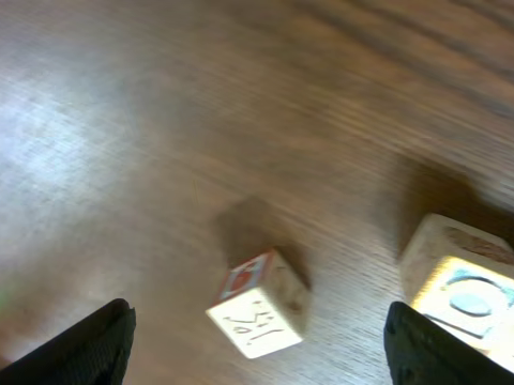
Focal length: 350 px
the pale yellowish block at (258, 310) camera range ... 0.133 meters.
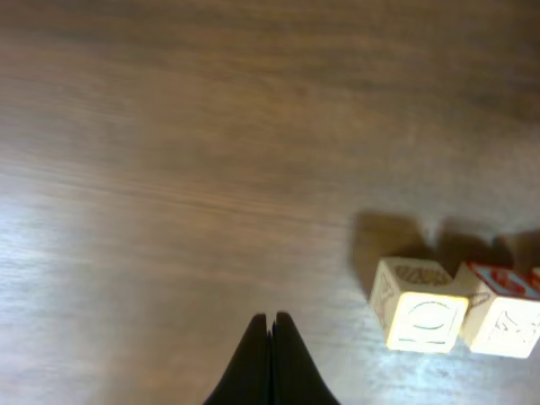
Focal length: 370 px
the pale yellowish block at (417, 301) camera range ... 0.154 meters.
